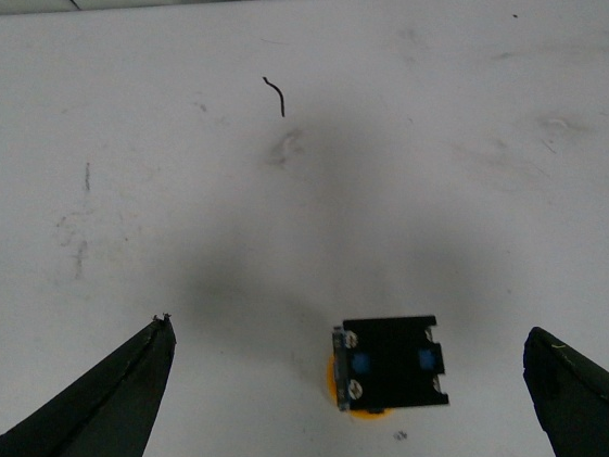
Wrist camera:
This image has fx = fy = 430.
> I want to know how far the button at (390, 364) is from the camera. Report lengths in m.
0.140 m.
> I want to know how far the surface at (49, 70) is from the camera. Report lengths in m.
0.288 m.
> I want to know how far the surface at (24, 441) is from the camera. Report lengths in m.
0.062 m.
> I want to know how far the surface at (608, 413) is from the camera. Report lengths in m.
0.074 m.
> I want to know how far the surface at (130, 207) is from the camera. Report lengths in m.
0.248 m.
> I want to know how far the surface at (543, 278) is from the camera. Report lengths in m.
0.230 m.
